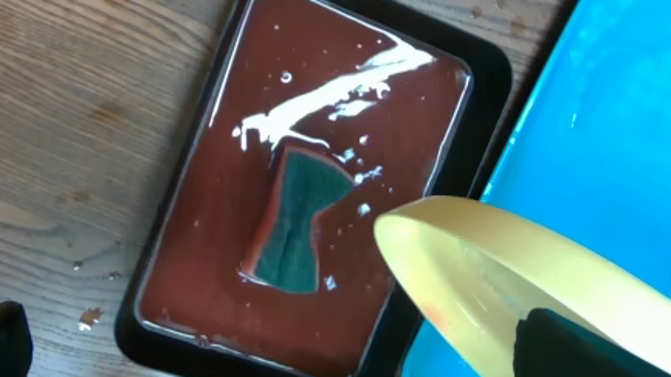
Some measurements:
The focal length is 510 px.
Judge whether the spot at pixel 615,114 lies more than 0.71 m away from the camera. No.
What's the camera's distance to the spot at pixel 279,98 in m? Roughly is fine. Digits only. 0.34
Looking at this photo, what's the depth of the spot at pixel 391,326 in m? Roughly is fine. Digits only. 0.38
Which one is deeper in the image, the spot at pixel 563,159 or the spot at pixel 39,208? spot at pixel 563,159
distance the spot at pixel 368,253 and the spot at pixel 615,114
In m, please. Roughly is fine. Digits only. 0.22
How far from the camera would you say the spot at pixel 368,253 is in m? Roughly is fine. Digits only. 0.37
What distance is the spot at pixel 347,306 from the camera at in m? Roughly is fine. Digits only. 0.38
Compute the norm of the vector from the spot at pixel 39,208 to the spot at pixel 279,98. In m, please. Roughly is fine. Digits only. 0.18
